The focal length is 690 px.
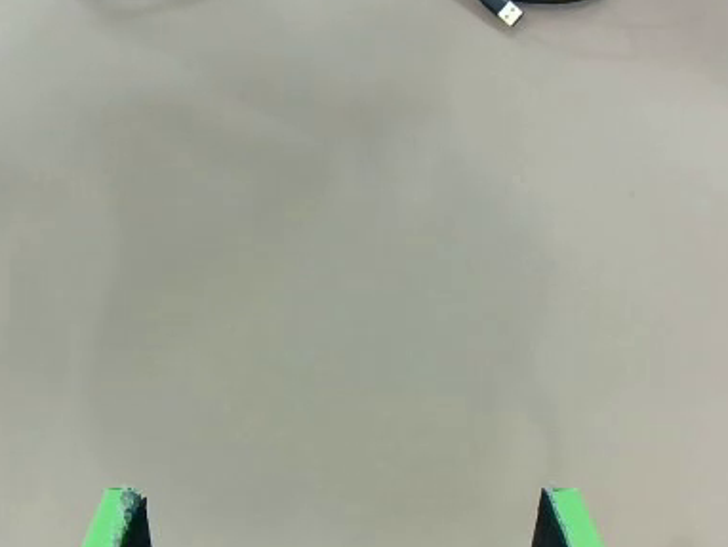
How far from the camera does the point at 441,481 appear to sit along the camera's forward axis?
306mm

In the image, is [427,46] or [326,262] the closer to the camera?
[326,262]

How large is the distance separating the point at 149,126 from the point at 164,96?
2.4cm

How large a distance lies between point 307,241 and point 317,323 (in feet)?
0.153

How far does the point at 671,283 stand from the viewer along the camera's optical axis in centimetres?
34.2

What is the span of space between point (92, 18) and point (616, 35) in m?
0.361

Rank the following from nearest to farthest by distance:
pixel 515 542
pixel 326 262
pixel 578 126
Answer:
1. pixel 515 542
2. pixel 326 262
3. pixel 578 126

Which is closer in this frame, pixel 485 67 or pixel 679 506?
pixel 679 506

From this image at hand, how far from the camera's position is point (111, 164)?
0.395m

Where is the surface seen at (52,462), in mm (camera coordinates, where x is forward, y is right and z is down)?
(319, -158, 94)

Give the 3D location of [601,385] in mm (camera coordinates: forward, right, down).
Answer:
(321, 115, 53)

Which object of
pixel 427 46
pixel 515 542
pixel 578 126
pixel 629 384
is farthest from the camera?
pixel 427 46

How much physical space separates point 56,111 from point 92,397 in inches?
7.93

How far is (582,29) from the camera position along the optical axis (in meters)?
0.419

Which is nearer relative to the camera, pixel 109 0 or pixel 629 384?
pixel 629 384

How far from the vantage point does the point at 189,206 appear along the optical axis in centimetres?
37.7

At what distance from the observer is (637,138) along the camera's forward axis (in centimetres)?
38.0

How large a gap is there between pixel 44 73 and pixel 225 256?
0.694ft

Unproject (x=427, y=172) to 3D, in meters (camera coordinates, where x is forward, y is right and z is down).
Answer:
(0.377, 0.035, -0.055)

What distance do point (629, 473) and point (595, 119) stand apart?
202mm

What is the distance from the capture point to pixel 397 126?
39.1 centimetres

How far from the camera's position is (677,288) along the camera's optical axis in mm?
340

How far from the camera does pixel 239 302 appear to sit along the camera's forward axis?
351 millimetres
